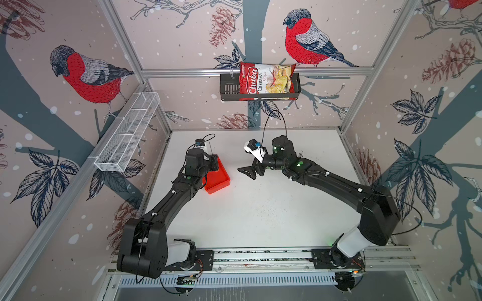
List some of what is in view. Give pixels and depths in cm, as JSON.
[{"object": "white wire mesh basket", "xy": [131, 127], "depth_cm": 81.5}]
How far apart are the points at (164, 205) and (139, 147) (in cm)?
59.9
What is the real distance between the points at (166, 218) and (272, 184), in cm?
61.0
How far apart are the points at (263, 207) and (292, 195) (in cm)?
16.3
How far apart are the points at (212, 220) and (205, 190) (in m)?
0.142
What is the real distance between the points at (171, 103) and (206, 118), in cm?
23.0
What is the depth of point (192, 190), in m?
0.601
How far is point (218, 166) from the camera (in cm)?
78.1
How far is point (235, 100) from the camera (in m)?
0.942
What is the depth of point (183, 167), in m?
0.671
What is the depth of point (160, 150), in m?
1.191
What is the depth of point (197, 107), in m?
1.153
